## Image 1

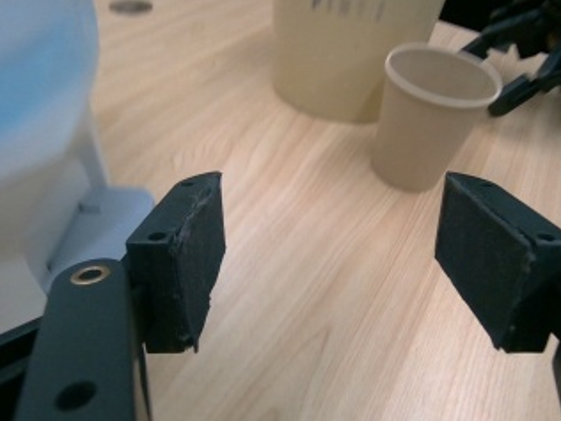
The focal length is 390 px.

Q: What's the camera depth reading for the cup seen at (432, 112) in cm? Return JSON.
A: {"value_cm": 22}
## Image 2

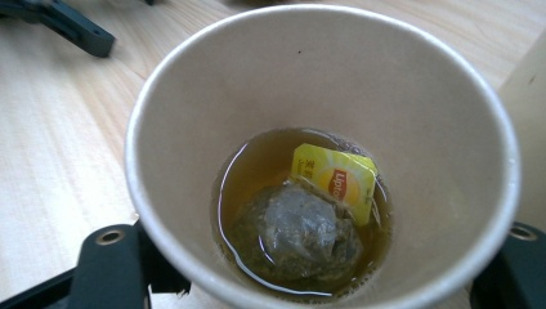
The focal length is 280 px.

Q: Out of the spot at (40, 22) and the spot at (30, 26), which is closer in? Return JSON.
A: {"value": "spot at (40, 22)"}
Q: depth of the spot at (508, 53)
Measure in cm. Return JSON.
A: {"value_cm": 20}
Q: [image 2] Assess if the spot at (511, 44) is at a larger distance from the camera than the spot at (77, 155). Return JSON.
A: {"value": true}
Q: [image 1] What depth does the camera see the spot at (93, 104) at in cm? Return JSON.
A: {"value_cm": 33}
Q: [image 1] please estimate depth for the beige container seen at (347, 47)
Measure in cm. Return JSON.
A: {"value_cm": 28}
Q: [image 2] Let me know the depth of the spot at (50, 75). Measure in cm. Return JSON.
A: {"value_cm": 20}
